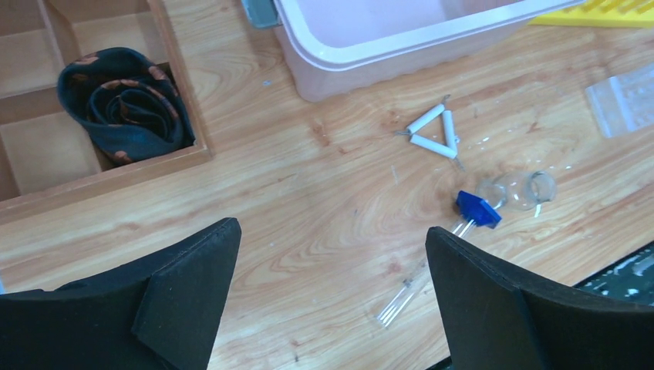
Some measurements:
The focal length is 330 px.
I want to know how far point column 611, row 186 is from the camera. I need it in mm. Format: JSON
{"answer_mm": 446}
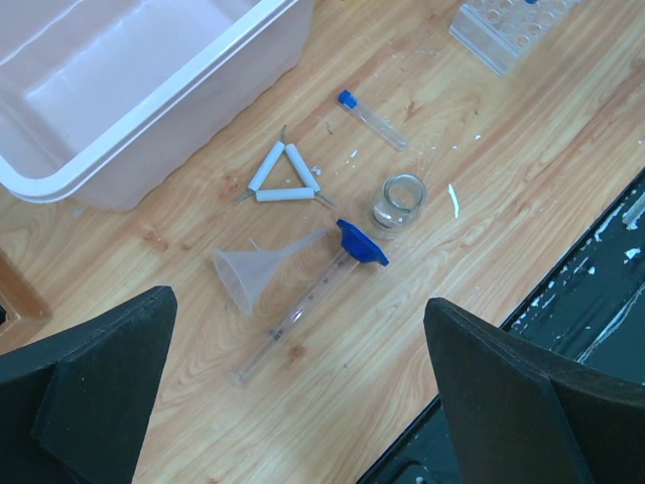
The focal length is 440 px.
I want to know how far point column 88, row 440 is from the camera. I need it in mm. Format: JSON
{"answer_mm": 88}
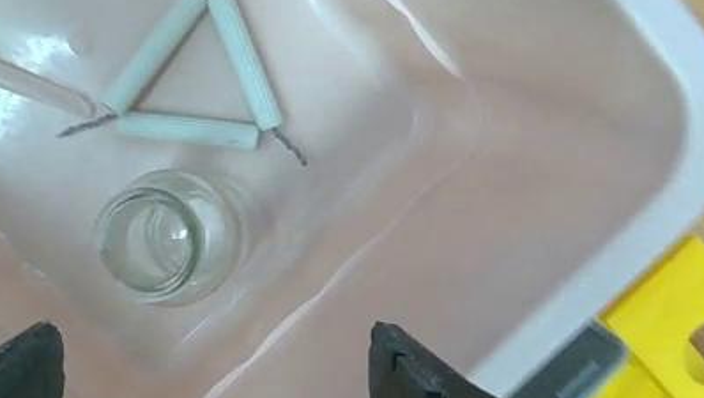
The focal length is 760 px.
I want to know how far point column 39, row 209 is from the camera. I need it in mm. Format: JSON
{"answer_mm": 291}
